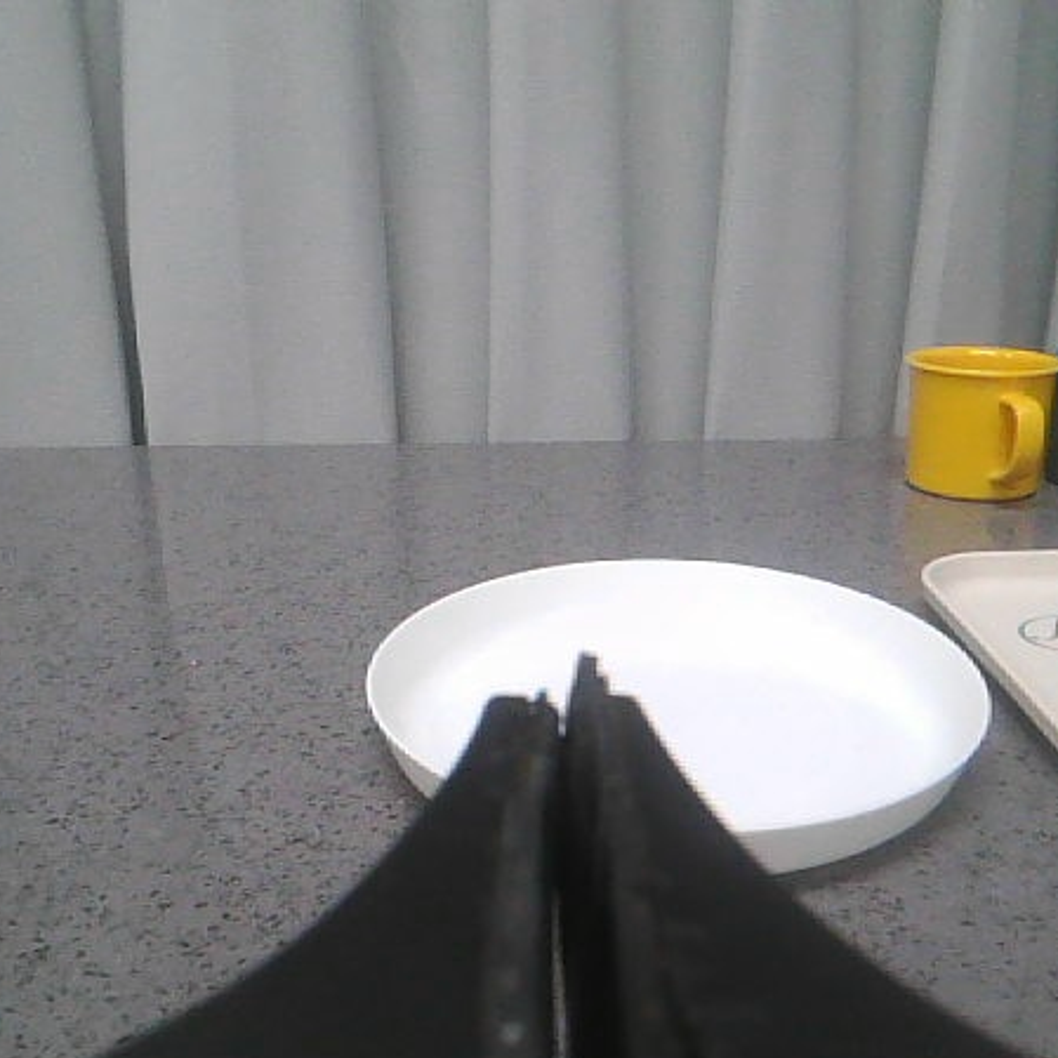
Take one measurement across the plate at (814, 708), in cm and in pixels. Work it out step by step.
Actual size ≈ 18.1 cm
Edge pixels: (390, 634), (965, 762)
Apparent size = √((965 - 390)² + (762 - 634)²) = 589 px
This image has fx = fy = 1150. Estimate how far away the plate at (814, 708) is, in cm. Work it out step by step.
Depth = focal length × actual size / apparent size = 1150 × 18.1 / 589 = 35.3 cm
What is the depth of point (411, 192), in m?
0.679
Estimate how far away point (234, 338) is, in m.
0.689
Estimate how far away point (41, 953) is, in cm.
26.1
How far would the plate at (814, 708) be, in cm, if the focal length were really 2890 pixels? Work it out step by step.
Depth = focal length × actual size / apparent size = 2890 × 18.1 / 589 = 88.8 cm
